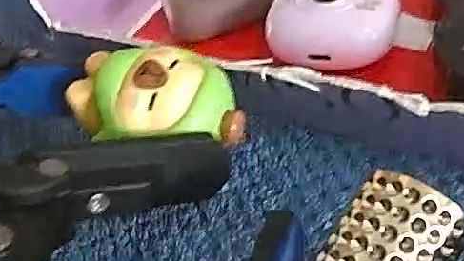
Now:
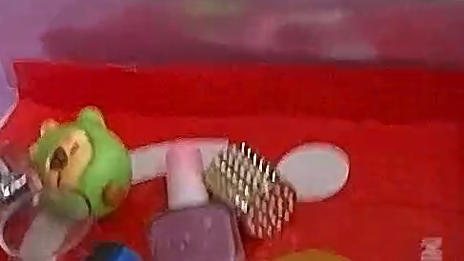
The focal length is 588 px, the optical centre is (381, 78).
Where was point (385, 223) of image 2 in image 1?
out of view
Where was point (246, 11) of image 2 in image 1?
out of view
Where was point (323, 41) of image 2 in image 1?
out of view
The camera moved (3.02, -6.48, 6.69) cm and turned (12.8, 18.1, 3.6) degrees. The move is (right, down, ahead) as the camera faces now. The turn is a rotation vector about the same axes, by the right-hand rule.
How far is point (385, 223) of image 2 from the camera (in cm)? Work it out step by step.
In image 1: out of view, so can't triangulate
Depth: about 22.5 cm
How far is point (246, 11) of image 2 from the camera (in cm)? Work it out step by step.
In image 1: out of view, so can't triangulate
Depth: about 26.4 cm
